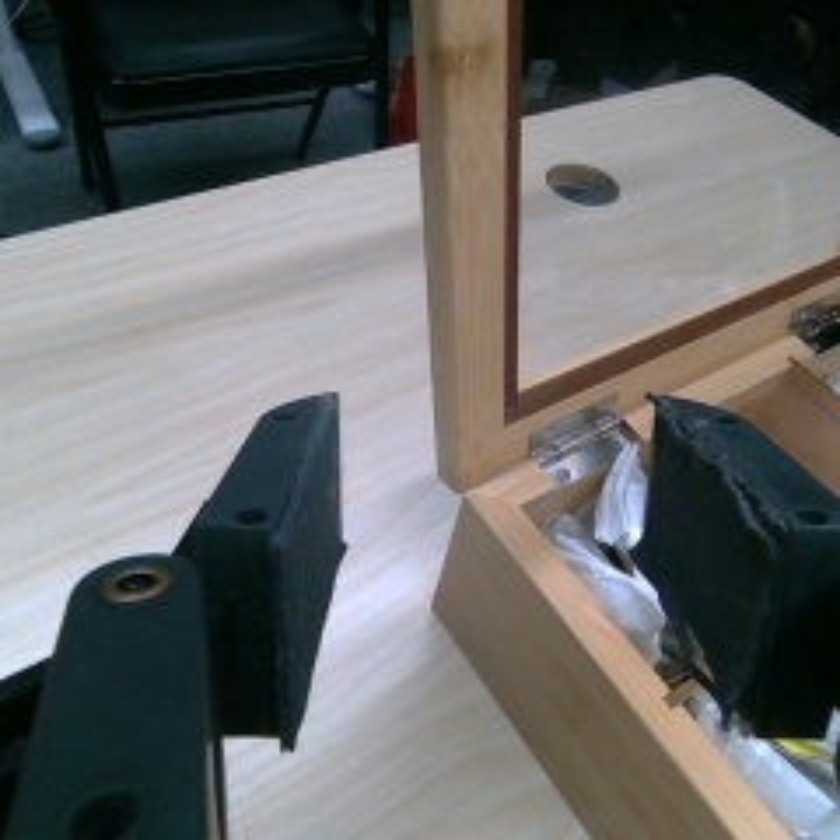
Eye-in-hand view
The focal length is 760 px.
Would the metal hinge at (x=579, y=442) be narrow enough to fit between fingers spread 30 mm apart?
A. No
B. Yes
B

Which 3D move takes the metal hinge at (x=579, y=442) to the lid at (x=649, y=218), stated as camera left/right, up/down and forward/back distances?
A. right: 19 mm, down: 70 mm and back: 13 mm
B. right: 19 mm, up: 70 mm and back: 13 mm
B

